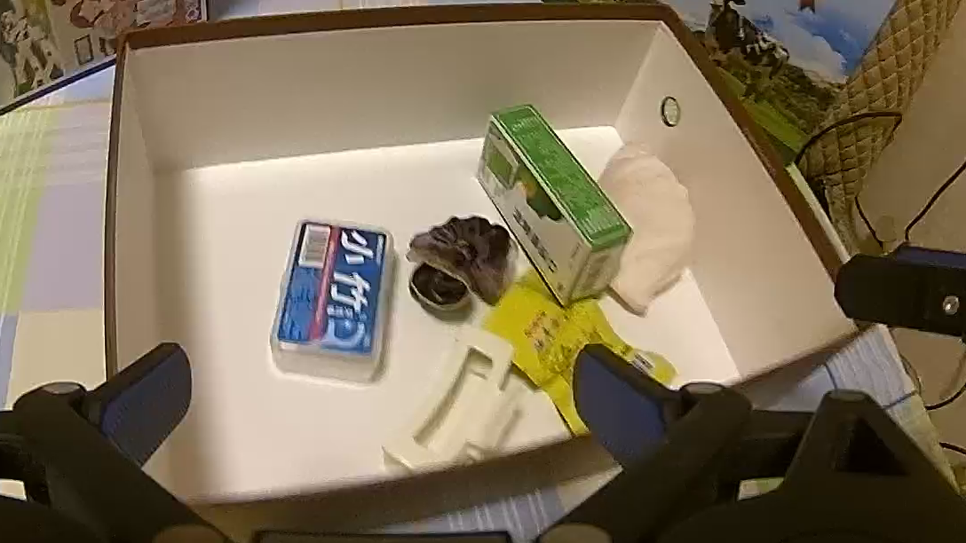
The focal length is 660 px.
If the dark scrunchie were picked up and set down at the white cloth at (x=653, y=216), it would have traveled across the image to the right.
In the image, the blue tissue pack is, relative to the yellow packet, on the left.
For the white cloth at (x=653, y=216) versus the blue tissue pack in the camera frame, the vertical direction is up.
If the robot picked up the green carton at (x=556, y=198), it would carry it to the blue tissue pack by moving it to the left in the frame.
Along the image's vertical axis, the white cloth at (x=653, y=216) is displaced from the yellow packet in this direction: up.
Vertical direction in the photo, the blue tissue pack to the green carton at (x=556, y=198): up.
